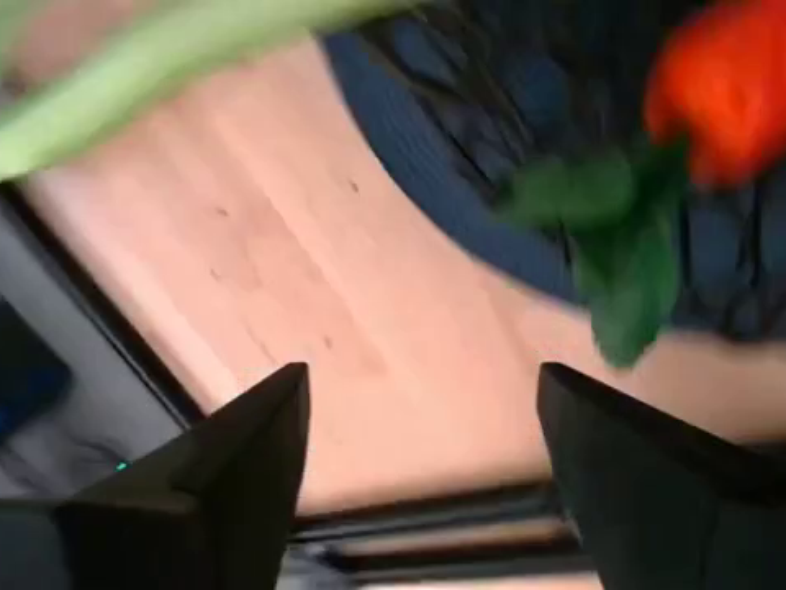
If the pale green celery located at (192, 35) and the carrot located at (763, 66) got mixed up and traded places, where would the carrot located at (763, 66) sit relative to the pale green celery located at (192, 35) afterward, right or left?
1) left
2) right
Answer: 1)
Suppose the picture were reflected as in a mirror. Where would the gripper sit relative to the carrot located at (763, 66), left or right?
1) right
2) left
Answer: 1)
